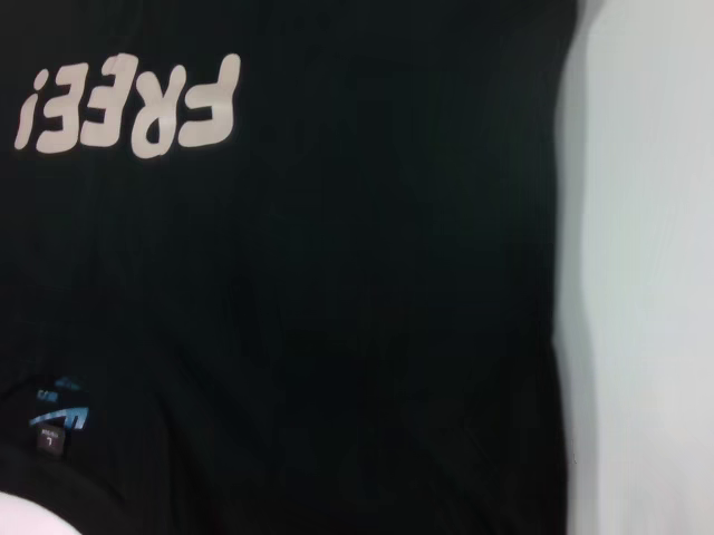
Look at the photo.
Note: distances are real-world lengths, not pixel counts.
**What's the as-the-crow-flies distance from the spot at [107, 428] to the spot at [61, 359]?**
Roughly 0.052m.

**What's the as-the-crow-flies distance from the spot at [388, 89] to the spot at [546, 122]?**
Roughly 0.071m.

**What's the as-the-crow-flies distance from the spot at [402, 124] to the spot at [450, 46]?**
Roughly 0.036m.

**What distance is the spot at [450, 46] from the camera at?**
0.275m.

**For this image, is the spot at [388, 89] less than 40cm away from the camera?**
Yes.

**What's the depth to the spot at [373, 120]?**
Depth: 0.287m.

